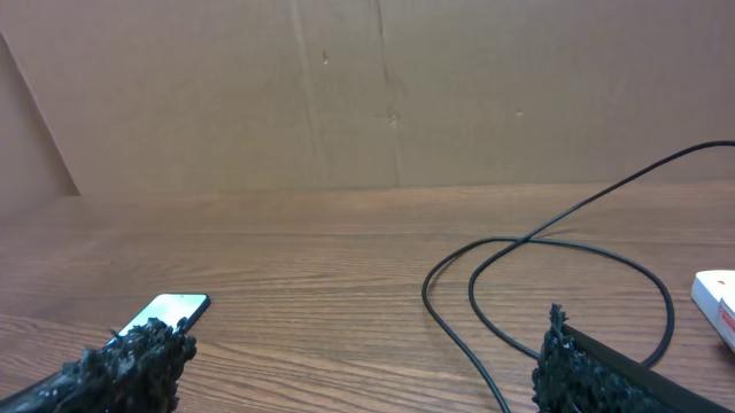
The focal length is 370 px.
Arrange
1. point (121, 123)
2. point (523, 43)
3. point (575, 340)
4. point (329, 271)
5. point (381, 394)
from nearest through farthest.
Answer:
point (575, 340)
point (381, 394)
point (329, 271)
point (523, 43)
point (121, 123)

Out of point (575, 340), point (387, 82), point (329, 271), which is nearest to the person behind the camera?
point (575, 340)

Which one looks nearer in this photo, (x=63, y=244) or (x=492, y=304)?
(x=492, y=304)

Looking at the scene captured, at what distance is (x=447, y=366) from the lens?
0.305m

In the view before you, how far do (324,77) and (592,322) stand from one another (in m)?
0.503

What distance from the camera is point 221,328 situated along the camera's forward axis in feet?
1.278

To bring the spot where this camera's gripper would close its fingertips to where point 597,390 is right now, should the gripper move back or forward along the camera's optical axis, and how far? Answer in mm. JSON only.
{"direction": "back", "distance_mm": 20}

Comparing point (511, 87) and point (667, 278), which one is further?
point (511, 87)

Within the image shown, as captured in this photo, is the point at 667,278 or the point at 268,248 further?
the point at 268,248

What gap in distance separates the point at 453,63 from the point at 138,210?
666mm

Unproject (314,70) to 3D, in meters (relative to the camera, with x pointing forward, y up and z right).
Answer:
(0.614, 0.221, -0.083)

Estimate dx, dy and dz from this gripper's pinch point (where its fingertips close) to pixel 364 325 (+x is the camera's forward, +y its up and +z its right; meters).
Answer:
(0.268, -0.083, 0.000)

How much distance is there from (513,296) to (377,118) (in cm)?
36.5

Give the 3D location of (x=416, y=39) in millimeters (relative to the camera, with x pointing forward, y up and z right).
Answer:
(549, 244, 76)

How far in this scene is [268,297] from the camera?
427mm

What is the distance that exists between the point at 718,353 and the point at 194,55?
78.7cm

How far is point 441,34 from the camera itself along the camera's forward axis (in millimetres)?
537

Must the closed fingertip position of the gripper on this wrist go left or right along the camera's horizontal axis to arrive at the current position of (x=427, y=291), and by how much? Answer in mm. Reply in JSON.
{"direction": "right", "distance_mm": 67}

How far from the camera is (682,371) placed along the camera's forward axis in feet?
0.880

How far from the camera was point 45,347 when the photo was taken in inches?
16.08

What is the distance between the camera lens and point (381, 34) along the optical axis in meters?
0.560

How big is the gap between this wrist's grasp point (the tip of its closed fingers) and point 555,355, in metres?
0.047

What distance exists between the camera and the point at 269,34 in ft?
2.003

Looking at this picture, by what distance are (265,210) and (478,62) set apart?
41.7cm

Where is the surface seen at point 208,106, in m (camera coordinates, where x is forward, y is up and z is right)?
(0.702, 0.186, -0.295)

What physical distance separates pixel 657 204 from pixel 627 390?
0.522 meters

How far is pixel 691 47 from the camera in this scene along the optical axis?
46.0 centimetres
